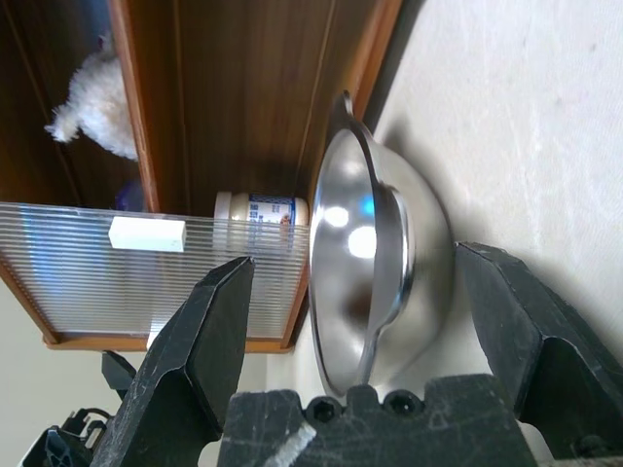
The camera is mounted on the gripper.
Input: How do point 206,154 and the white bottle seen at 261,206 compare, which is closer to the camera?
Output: The white bottle seen at 261,206 is closest.
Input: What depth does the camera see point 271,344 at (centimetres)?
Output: It's 53.5 cm away.
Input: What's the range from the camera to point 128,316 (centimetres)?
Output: 44.2 cm or so.
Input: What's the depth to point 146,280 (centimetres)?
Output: Depth: 39.2 cm.
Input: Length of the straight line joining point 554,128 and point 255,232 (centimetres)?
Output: I get 28.8 cm.
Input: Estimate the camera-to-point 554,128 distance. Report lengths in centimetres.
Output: Around 10.5 cm.
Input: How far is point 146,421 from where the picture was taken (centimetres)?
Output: Approximately 6.0 cm.
